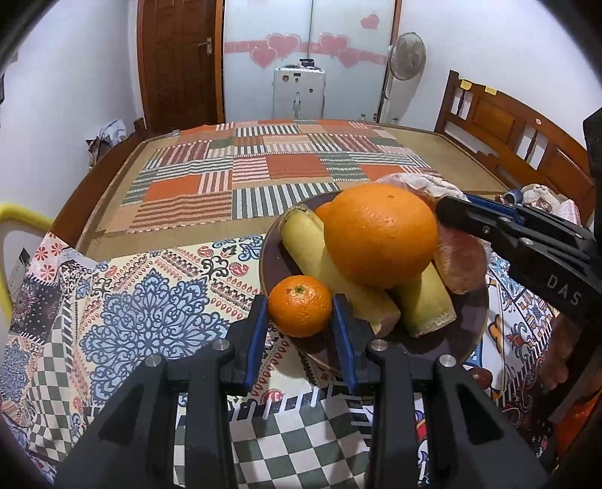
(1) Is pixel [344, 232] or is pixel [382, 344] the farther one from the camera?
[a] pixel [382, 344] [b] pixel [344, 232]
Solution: b
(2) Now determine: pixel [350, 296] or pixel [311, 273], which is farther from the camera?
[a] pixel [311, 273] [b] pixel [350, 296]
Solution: a
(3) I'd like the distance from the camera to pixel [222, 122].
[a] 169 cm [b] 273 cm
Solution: a
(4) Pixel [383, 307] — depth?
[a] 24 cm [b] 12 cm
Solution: b
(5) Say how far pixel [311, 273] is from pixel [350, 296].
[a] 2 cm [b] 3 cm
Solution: b
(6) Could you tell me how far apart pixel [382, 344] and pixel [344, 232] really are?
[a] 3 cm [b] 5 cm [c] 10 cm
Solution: b
